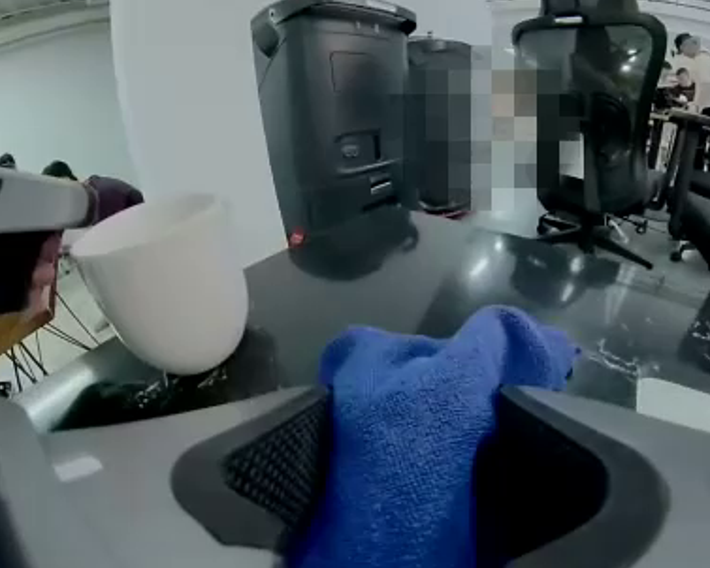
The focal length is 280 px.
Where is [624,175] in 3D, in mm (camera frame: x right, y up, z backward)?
(860, 339, -620)

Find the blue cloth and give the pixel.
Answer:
(400,525)

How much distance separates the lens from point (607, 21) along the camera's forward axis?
0.363 m

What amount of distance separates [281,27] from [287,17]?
3.5 cm

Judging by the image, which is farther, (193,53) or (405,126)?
(405,126)

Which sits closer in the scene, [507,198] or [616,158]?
[616,158]

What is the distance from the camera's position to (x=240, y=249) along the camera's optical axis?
59.6 cm

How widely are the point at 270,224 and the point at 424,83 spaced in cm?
118.5

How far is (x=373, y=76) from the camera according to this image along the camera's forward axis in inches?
31.46

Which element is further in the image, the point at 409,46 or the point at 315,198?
the point at 409,46

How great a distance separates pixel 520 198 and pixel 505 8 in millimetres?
4873

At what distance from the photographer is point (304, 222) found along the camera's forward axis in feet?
3.137

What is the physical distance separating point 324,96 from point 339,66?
10.9cm

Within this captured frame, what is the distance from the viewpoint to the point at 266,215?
2.022 feet

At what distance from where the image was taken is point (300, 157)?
840 mm

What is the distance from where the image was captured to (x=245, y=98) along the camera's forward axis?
1.584 ft

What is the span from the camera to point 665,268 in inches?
34.73

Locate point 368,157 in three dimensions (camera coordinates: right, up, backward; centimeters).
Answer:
(3.5, 43.1, -91.2)
